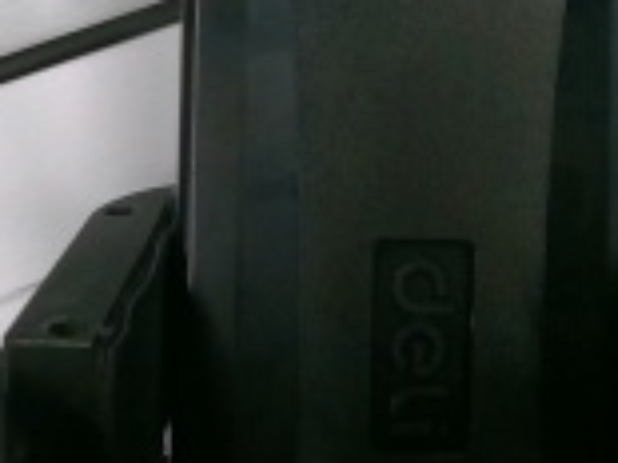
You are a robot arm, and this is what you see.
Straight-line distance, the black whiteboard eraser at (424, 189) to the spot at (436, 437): 2 centimeters.
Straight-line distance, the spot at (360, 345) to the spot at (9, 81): 6 centimeters.
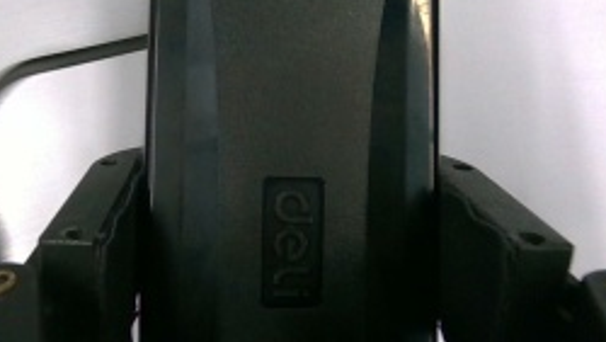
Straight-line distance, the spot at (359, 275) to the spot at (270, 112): 3 centimeters.
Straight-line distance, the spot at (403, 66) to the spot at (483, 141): 5 centimeters.
